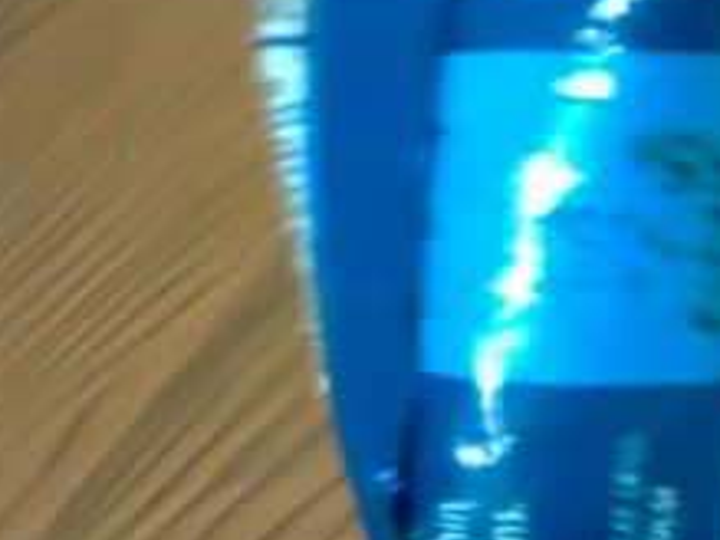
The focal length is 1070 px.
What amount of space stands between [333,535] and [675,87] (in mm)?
215

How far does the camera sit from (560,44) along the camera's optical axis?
58 millimetres

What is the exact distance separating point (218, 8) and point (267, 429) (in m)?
0.097

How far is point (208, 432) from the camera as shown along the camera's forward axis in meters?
0.273

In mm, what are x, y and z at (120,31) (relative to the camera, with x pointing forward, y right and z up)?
(262, -53, 54)

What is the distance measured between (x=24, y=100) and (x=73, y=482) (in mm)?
102

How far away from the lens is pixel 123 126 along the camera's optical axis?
0.267 meters

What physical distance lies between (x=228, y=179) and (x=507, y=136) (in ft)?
0.648

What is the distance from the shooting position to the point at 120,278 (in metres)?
0.278

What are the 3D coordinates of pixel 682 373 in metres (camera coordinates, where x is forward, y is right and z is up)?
(0.058, 0.018, -0.006)

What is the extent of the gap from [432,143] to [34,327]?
9.99 inches

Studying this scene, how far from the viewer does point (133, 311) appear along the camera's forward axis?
278 mm

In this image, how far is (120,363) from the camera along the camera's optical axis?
0.934ft

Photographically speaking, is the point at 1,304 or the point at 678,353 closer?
the point at 678,353

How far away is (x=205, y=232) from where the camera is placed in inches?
10.23

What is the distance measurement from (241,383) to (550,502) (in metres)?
0.208

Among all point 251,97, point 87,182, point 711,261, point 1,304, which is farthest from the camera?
point 1,304

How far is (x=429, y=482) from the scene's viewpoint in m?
0.063

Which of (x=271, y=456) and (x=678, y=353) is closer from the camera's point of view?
(x=678, y=353)

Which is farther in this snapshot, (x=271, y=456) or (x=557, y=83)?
(x=271, y=456)

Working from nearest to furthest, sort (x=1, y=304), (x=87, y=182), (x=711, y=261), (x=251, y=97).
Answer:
(x=711, y=261)
(x=251, y=97)
(x=87, y=182)
(x=1, y=304)

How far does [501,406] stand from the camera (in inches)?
2.38

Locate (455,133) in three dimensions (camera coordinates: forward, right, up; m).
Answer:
(0.061, 0.006, 0.008)
